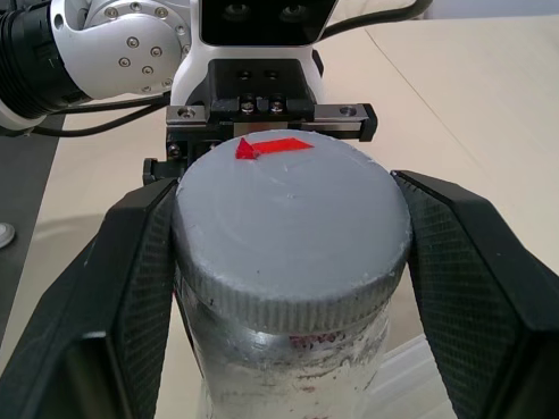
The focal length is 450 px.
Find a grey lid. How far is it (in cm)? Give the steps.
Pixel: (294, 240)
Endpoints: (175, 232), (409, 232)
Span in the image = 409 - 175 = 234 px
Actual span ≈ 4.5 cm
Depth = focal length * actual span / span in the image = 450 * 4.5 / 234 = 8.7 cm
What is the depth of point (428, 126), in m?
0.49
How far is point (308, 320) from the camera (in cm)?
7.6
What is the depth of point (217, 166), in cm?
10.1
